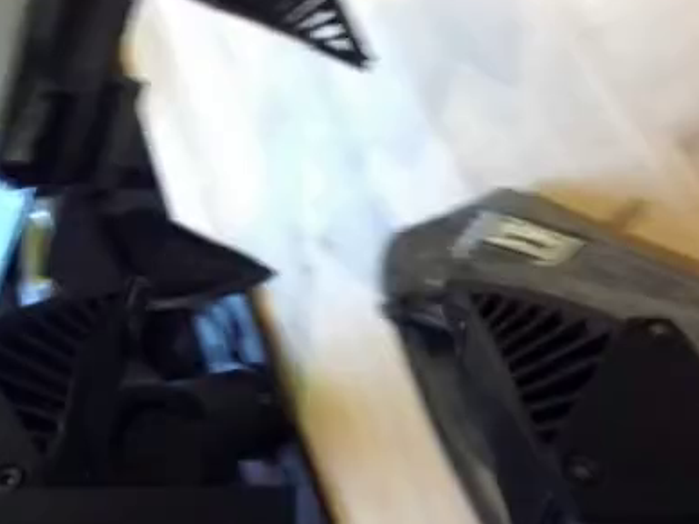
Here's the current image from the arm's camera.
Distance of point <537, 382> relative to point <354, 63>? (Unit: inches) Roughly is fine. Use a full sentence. As the crow flies, point <354, 63> to point <537, 382> is 7 inches.
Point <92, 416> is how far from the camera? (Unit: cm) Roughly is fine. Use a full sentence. From where the picture was taken, point <92, 416> is about 14 centimetres away.
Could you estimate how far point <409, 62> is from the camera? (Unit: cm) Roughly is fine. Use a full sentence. Relative to the camera, point <409, 62> sits at a depth of 37 centimetres.
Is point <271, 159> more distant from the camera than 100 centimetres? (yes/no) No
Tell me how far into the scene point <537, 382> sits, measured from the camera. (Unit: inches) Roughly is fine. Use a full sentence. The distance from the camera to point <537, 382> is 5 inches.
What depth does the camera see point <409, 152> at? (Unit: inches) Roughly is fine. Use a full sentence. Point <409, 152> is at a depth of 15 inches.
